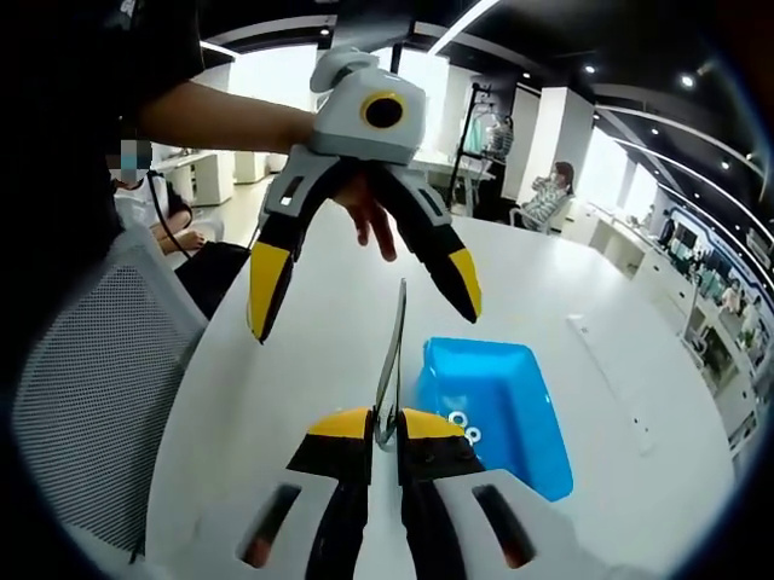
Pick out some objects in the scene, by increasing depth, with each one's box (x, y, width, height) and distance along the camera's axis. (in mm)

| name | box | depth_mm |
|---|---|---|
| white ring | [447, 411, 21, 18] | 224 |
| blue plastic tray | [417, 338, 156, 163] | 252 |

